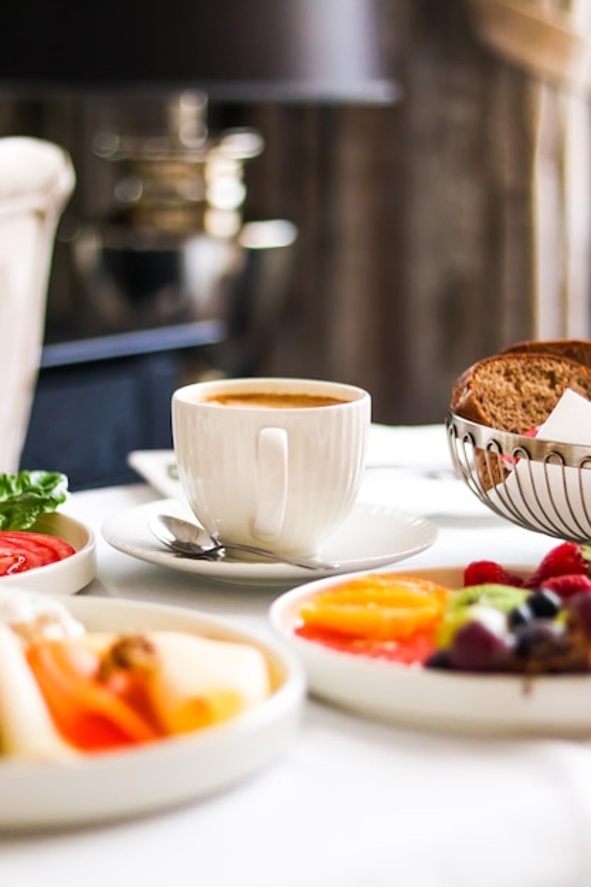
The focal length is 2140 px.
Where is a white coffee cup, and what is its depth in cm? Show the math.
Position in the image: (271, 458)
Edge pixels: (175, 448), (363, 466)
Apparent size = √((363 − 175)² + (466 − 448)²) = 189 px
True size ≈ 8.6 cm
Distance from the camera = focal length × true size / apparent size = 2140 × 8.6 / 189 = 97.4 cm
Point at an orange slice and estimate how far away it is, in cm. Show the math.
Position in the image: (377, 607)
Edge pixels: (299, 614), (445, 600)
Apparent size = √((445 − 299)² + (614 − 600)²) = 147 px
True size ≈ 5.8 cm
Distance from the camera = focal length × true size / apparent size = 2140 × 5.8 / 147 = 84.4 cm
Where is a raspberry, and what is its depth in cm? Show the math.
Position in the image: (489, 574)
Edge pixels: (464, 571), (522, 580)
Apparent size = √((522 − 464)² + (580 − 571)²) = 59 px
True size ≈ 2.5 cm
Distance from the camera = focal length × true size / apparent size = 2140 × 2.5 / 59 = 90.7 cm
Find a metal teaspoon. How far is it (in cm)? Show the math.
Position in the image: (210, 544)
Edge pixels: (148, 524), (336, 568)
Apparent size = √((336 − 148)² + (568 − 524)²) = 193 px
True size ≈ 9.0 cm
Distance from the camera = focal length × true size / apparent size = 2140 × 9.0 / 193 = 99.8 cm
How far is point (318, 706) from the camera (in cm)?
82.6
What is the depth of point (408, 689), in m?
0.79
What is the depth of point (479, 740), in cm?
80.0
